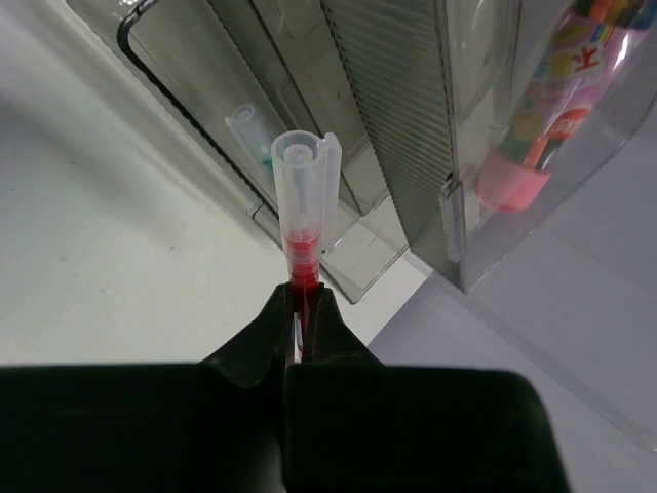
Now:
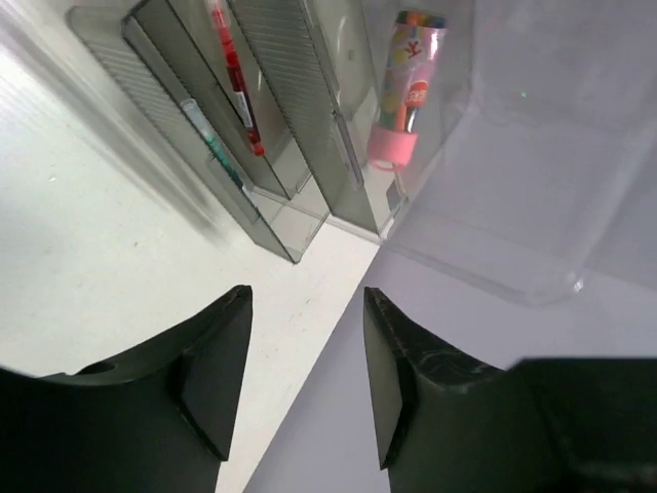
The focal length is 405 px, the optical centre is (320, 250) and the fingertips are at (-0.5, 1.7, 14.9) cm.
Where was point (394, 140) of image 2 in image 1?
[518, 178]
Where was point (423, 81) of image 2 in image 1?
[585, 107]
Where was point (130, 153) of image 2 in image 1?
[174, 149]
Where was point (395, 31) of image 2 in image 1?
[564, 24]
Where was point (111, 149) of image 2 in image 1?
[151, 147]
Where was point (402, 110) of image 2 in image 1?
[542, 142]
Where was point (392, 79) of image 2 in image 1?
[538, 96]
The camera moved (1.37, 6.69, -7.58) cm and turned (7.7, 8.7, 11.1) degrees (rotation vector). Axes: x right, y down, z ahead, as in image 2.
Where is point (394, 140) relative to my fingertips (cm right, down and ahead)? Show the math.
Same point in image 1: (518, 178)
Lens distortion: small
Corrected for the turn = (518, 178) rotated by (-7.7, -8.7, -11.1) degrees = (433, 207)
Shift in y = 207 − 140 = 67 px
Pixels from centre = 207 − 250 = -43 px
Depth = (focal length × move down − pixels from centre × move ahead) ÷ shift = (405 × 6.69 − (-43) × (-7.58)) ÷ 67 = (2709.45 − 325.94) ÷ 67 = 2383.51 ÷ 67 = 35.6 cm
Right of the camera = (x − centre x) × depth ÷ focal length = (394 − 320) × 35.6 ÷ 405 = 6.5 cm
Down from the camera = (y − centre y) × depth ÷ focal length = (140 − 250) × 35.6 ÷ 405 = -9.7 cm
Offset = (right, down, depth) − fingertips = (6.5, -9.7, 35.6) − (-0.5, 1.7, 14.9) = (7.0, -11.4, 20.7) cm
Is that point where the fingertips would close? no
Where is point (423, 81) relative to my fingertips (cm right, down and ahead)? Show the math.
Same point in image 1: (585, 107)
Lens distortion: small
Corrected for the turn = (585, 107) rotated by (-7.7, -8.7, -11.1) degrees = (473, 137)
Shift in y = 137 − 81 = 56 px
Pixels from centre = 137 − 250 = -113 px
Depth = (focal length × move down − pixels from centre × move ahead) ÷ shift = (405 × 6.69 − (-113) × (-7.58)) ÷ 56 = (2709.45 − 856.54) ÷ 56 = 1852.91 ÷ 56 = 33.1 cm
Right of the camera ≈ 8.5 cm
Down from the camera ≈ -13.9 cm
Offset = (right, down, depth) − fingertips = (8.5, -13.9, 33.1) − (-0.5, 1.7, 14.9) = (9.0, -15.6, 18.2) cm
Is that point where the fingertips would close? no
